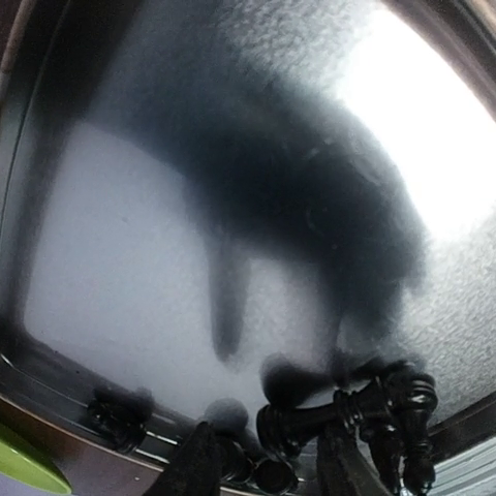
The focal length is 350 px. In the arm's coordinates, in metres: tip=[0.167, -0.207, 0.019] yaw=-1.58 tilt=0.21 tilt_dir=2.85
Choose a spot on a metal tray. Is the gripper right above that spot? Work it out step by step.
Metal tray: pixel (246, 200)
Going straight down, the gripper lands at: (270, 425)
Gap right in the picture: about -0.006 m
Gap up in the picture: about 0.069 m
Picture right, in the arm's axes = (cos(yaw), sin(yaw)) = (cos(-1.58), sin(-1.58)) = (-0.009, -1.000)
Picture up, in the arm's axes = (-sin(yaw), cos(yaw)) = (1.000, -0.009)
Move = gap right * picture right + gap up * picture up = -0.006 * (-0.009, -1.000) + 0.069 * (1.000, -0.009) = (0.069, 0.005) m
Goal = tip + move = (0.167, -0.207) + (0.069, 0.005) = (0.236, -0.202) m
Length of the move = sqrt(0.069^2 + 0.005^2) = 0.069 m
Lined up (within 0.02 m)? 0.069 >= 0.02, so no
